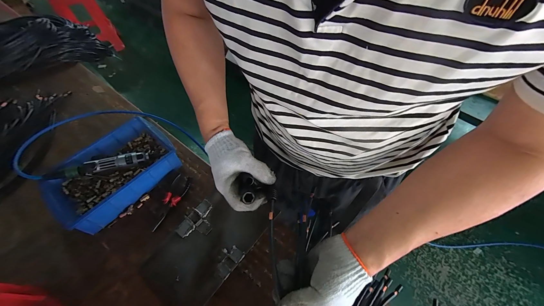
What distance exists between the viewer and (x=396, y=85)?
8.13 inches

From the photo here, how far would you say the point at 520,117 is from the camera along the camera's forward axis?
0.836ft

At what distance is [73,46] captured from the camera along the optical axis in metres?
1.04

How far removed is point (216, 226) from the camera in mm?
563

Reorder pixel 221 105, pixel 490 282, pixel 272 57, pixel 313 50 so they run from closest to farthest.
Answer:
pixel 313 50 → pixel 272 57 → pixel 221 105 → pixel 490 282

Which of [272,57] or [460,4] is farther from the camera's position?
[272,57]

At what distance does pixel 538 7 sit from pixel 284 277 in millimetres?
358

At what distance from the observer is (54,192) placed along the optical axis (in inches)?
23.26

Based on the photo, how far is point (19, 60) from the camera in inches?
34.93

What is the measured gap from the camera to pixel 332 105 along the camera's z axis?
247mm

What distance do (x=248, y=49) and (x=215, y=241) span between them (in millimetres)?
447

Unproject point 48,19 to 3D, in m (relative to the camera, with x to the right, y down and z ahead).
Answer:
(-0.972, -0.579, 1.003)

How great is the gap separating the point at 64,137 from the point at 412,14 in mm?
943

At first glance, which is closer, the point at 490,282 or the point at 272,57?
the point at 272,57

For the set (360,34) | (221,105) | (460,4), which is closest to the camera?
(460,4)

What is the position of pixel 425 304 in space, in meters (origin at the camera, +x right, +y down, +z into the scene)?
(0.722, 0.711, 1.082)

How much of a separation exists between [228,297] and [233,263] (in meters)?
0.07

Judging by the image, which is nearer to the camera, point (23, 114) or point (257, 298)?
point (257, 298)

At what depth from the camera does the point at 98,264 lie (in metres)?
0.53

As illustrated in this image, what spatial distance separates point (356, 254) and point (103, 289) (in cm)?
53.5

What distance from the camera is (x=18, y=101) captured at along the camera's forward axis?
31.05 inches

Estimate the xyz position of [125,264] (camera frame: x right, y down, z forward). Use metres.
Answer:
(-0.333, 0.253, 0.525)

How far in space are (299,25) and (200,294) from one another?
1.704 ft
